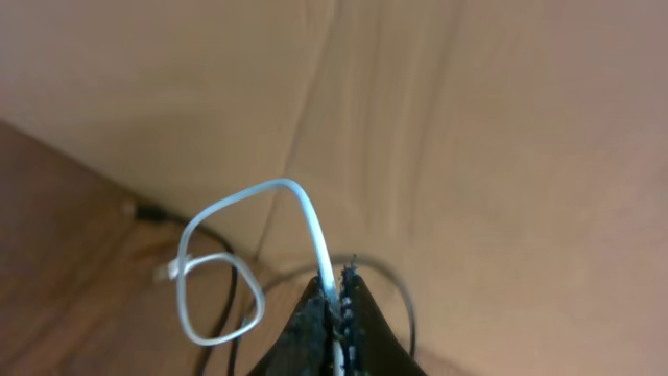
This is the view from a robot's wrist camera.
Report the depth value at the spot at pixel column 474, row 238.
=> 22.7 cm
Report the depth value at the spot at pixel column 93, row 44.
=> 23.1 cm
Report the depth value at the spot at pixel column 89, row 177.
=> 36.4 cm
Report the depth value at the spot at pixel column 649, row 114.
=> 14.0 cm
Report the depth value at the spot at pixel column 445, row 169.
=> 20.0 cm
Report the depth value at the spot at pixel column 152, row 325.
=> 29.9 cm
